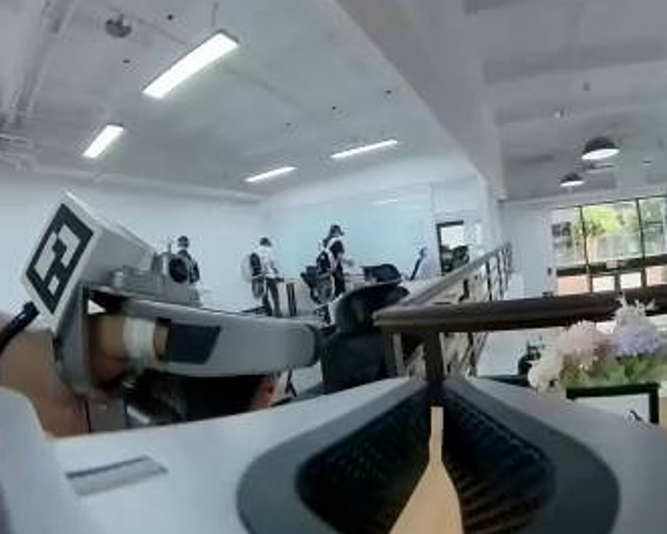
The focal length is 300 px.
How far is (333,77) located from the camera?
386.8cm

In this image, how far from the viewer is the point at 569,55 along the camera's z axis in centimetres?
249.2

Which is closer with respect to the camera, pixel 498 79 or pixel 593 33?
pixel 593 33

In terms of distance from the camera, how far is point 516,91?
11.200 feet

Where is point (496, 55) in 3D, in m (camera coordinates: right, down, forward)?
(1.863, -2.676, 2.847)

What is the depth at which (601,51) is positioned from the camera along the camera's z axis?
2.23 meters

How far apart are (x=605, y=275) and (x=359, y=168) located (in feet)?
18.21

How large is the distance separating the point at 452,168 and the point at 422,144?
2.435ft

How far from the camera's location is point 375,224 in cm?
573.0

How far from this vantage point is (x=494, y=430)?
7.2 cm

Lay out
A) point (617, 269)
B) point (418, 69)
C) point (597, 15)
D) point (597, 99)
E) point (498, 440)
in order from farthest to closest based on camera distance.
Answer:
point (617, 269) > point (597, 99) > point (597, 15) > point (418, 69) > point (498, 440)

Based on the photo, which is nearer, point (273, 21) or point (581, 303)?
point (581, 303)

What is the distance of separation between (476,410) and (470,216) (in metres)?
5.53

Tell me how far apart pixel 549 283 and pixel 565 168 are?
8.104ft

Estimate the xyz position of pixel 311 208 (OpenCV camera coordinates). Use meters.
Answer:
(-0.473, -1.177, 6.319)

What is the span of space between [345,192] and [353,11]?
503.9 centimetres

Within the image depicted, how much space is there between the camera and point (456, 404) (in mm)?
91

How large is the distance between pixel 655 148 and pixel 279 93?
23.696 feet

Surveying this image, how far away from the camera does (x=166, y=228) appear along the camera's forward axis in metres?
5.94

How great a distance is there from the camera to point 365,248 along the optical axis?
5.82 metres

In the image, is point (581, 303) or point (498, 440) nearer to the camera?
point (498, 440)

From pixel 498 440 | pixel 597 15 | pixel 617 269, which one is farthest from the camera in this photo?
pixel 617 269

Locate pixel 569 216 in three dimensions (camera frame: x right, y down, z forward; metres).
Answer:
(4.645, -0.953, 4.759)
